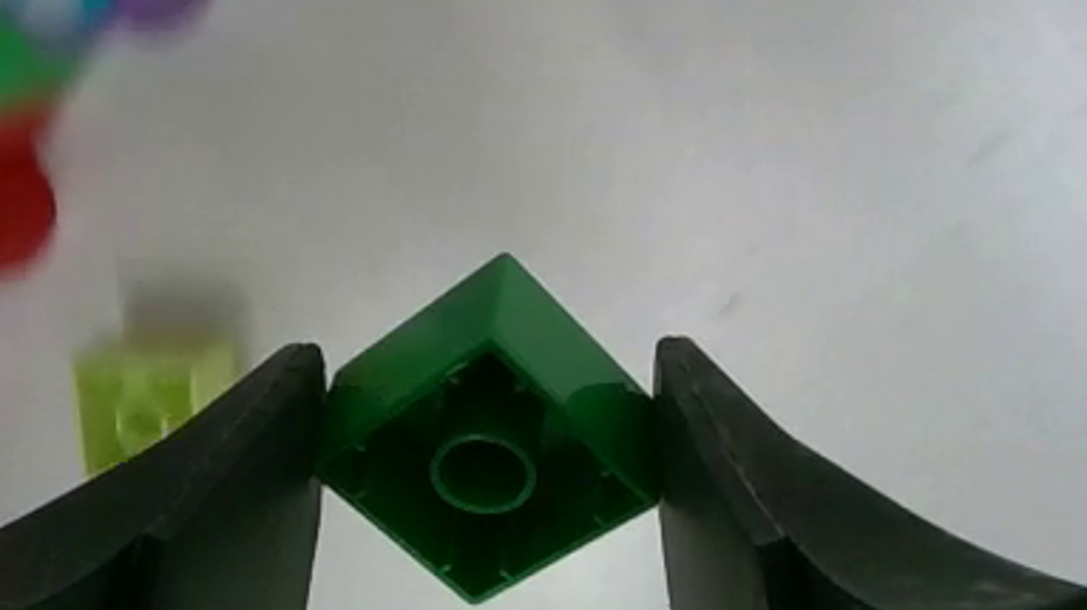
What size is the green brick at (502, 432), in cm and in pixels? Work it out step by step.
Real span: about 3.6 cm
Edges: (375, 523), (605, 359)
Span in the image = sqrt((605 - 375)^2 + (523 - 359)^2) = 282 px
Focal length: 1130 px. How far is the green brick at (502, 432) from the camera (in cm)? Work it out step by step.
Depth = focal length * real span / span in the image = 1130 * 3.6 / 282 = 14.4 cm
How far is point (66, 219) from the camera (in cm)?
28.0
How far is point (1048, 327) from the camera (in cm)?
24.3
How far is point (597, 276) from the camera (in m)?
0.258
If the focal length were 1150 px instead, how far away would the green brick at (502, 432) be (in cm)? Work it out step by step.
Depth = focal length * real span / span in the image = 1150 * 3.6 / 282 = 14.7 cm
